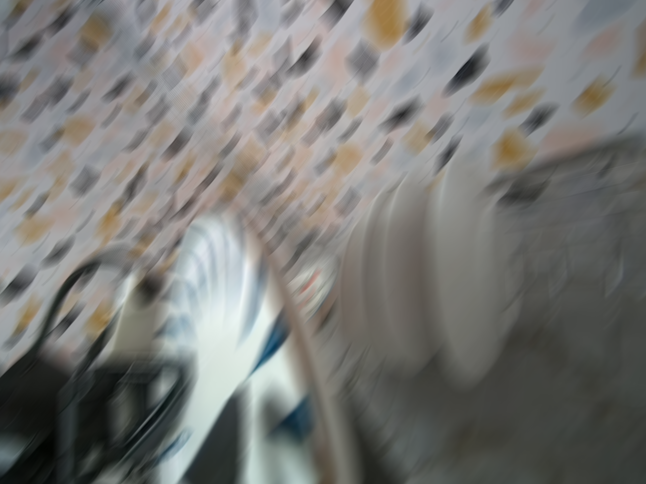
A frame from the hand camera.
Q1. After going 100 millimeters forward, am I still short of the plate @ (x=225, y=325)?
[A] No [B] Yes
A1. A

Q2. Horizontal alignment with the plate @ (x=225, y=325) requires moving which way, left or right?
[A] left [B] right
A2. A

